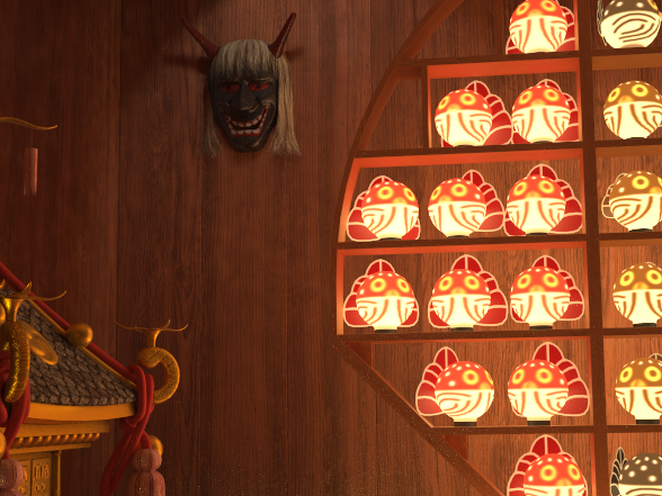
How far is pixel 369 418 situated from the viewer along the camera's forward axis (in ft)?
9.56

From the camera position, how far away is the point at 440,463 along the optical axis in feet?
9.37

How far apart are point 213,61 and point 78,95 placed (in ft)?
1.45

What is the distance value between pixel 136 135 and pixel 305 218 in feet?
1.99

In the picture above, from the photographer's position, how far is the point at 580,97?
234cm

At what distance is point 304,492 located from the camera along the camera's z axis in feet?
9.56

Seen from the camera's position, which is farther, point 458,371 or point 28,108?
point 28,108

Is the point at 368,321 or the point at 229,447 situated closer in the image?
the point at 368,321

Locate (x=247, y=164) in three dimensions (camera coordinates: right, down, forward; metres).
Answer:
(-0.26, -0.26, 3.10)

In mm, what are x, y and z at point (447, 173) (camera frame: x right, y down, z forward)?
(351, -223, 2992)

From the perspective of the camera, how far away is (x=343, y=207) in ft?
7.88

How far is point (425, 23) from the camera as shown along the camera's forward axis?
242 centimetres

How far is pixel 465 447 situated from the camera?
2.29 metres

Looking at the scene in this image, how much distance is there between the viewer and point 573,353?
2.84 m

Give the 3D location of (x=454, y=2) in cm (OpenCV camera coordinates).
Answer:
(31, -61, 248)

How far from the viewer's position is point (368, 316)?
2345mm

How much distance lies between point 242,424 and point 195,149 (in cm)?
87

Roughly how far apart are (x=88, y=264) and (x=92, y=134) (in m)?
0.39

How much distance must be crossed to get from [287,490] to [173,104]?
1.25 meters

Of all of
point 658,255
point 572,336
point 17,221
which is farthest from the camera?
point 658,255

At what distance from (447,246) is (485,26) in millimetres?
995

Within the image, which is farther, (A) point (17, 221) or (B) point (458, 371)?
(A) point (17, 221)

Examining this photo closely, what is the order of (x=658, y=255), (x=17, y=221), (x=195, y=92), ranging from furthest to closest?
(x=195, y=92), (x=658, y=255), (x=17, y=221)
